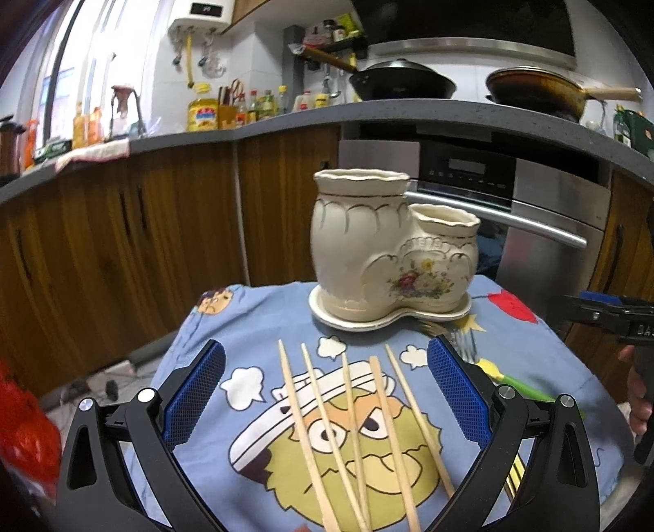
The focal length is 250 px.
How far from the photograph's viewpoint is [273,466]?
0.12 m

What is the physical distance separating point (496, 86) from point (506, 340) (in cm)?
63.7

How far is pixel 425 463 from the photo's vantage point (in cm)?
12.0

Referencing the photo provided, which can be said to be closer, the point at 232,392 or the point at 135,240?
the point at 232,392

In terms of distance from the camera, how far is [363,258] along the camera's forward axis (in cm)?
19.8

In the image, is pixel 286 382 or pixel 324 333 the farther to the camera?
pixel 324 333

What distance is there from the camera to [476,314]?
0.27 metres

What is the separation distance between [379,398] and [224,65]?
1684mm

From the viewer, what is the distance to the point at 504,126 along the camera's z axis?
0.28 m

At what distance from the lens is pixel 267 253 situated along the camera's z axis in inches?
34.39

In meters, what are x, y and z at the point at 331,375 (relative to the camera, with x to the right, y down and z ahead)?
(0.003, 0.089, 0.200)

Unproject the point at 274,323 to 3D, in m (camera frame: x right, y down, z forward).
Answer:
(-0.055, 0.054, 0.255)

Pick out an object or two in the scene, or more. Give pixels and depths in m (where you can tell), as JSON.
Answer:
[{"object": "ceramic holder", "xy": [393, 246], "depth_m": 0.198}, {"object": "loose chopsticks", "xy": [353, 429], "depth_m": 0.149}, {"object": "blue cartoon cloth", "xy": [213, 393]}]

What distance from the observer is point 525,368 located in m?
0.18

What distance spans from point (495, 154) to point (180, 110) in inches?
54.44

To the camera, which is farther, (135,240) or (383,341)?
(135,240)

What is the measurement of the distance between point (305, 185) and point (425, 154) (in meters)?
0.34

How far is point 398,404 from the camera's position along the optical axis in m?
0.17
